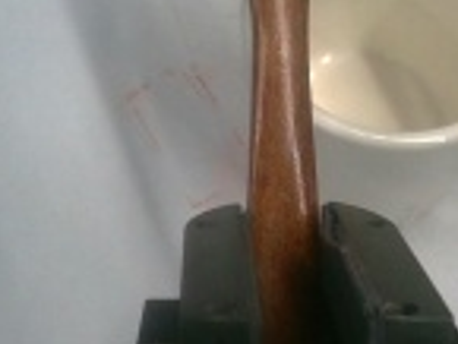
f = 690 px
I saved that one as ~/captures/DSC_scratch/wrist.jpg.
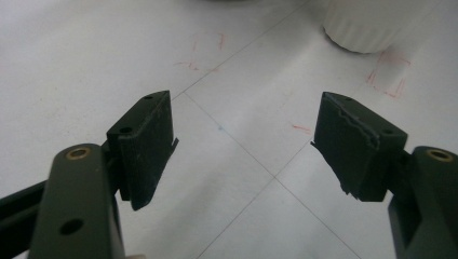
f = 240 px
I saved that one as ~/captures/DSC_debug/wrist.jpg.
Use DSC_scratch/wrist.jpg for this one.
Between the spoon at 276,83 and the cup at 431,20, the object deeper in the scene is the cup.
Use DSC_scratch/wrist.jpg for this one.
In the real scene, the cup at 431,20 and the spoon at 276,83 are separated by four inches, point to point.
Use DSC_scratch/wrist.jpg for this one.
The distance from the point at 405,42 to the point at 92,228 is four inches.
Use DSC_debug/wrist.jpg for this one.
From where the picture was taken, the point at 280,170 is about six inches away.
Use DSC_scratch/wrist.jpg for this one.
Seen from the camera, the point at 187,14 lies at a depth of nine inches.
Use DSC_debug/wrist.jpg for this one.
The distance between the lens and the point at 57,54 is eight inches.
